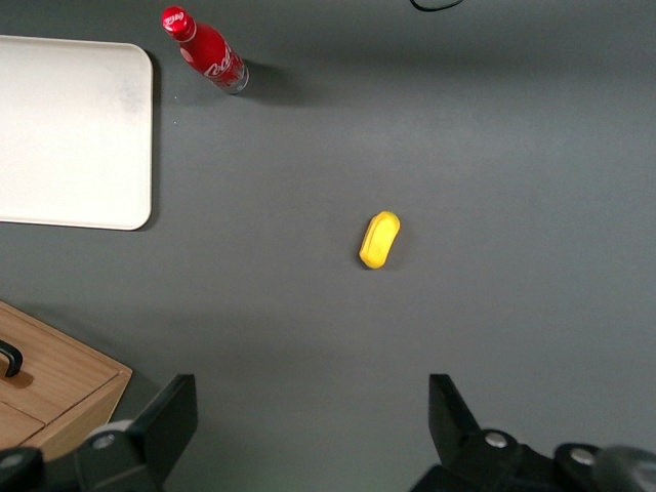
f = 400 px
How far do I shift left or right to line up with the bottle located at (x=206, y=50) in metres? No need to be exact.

Left by 0.13 metres

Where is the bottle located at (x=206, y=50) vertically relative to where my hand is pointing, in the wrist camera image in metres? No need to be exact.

Up by 0.23 metres

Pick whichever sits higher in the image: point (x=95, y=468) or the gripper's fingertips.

The gripper's fingertips

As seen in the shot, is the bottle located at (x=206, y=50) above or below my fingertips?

Above

